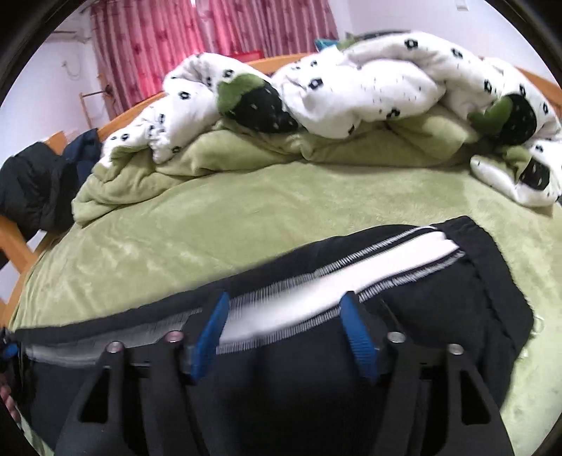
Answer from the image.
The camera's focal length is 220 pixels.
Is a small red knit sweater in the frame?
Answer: no
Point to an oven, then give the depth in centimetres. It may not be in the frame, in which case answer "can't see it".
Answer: can't see it
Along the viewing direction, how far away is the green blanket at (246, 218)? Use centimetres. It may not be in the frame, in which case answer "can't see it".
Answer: 31.4 cm
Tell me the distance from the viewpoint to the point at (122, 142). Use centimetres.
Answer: 37.0 cm
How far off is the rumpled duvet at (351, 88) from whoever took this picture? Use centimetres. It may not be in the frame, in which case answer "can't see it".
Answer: 25.8 cm
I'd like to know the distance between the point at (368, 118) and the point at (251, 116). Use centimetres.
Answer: 21.9 cm
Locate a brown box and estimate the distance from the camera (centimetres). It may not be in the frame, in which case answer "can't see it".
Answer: can't see it
